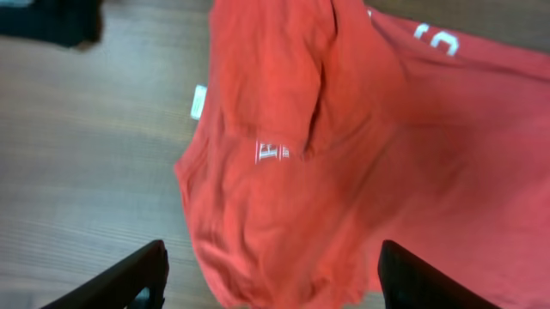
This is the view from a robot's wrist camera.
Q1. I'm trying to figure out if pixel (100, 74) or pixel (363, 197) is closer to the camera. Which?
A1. pixel (100, 74)

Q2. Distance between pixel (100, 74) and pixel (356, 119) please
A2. roughly 279 millimetres

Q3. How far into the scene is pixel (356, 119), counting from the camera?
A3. roughly 313 millimetres

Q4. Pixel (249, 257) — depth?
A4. roughly 343 millimetres

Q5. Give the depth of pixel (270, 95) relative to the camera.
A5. roughly 303 millimetres

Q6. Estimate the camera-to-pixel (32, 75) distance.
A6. roughly 290 millimetres

